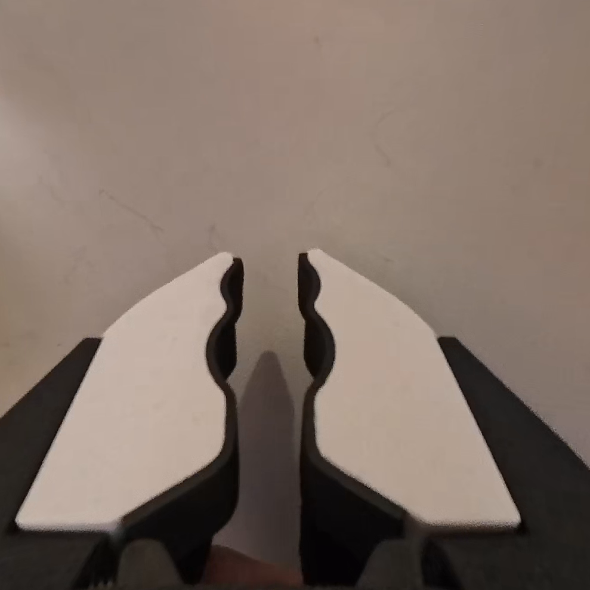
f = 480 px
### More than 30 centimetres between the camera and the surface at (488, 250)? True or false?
False.

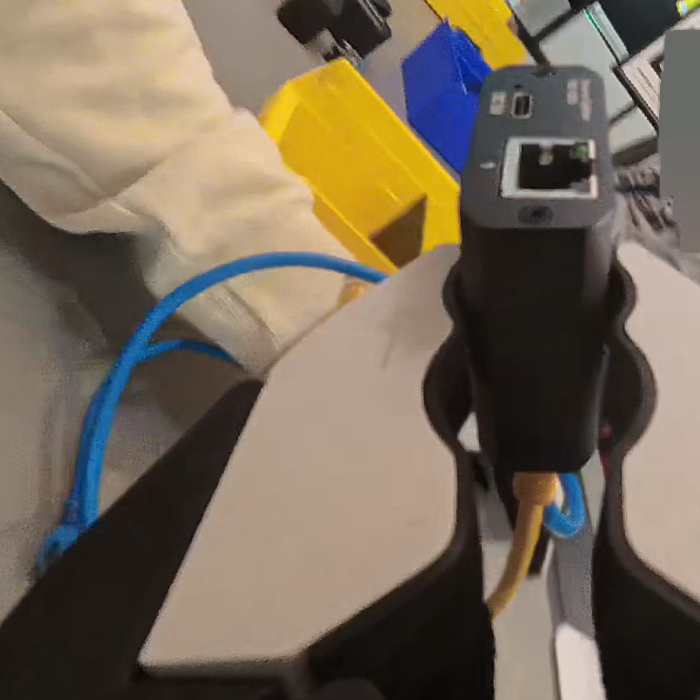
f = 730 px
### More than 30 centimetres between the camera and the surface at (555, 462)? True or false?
False.

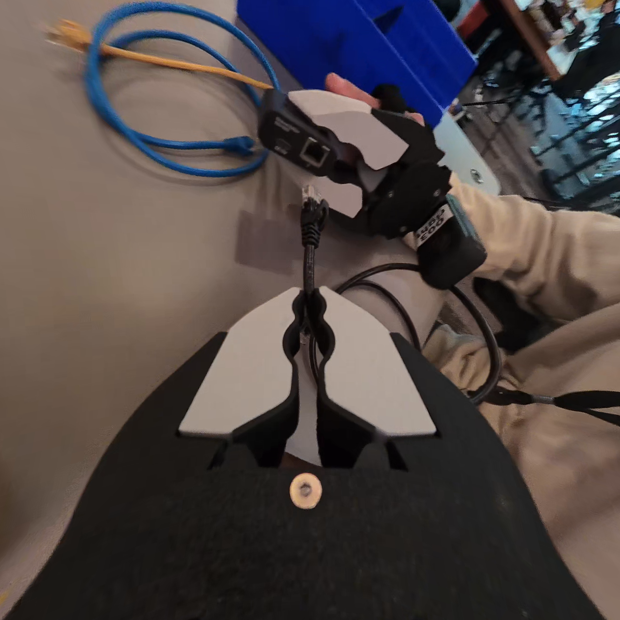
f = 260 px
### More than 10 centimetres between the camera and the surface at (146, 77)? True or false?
True.

